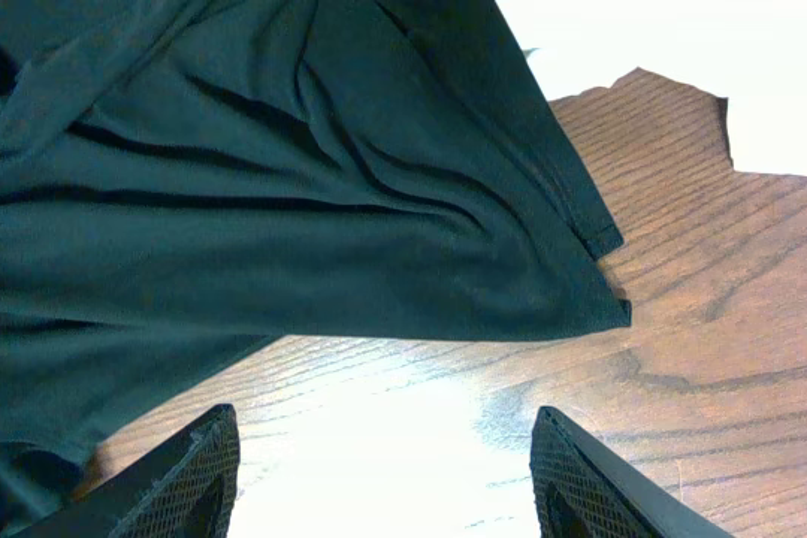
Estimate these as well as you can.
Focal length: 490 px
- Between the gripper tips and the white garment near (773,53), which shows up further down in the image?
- In the image, the gripper tips appear further down.
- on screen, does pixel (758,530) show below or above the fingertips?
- In the image, pixel (758,530) is below the fingertips.
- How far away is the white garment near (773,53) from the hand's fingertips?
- Something like 29.1 centimeters.
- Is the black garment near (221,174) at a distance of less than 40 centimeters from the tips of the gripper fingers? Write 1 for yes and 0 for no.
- 1
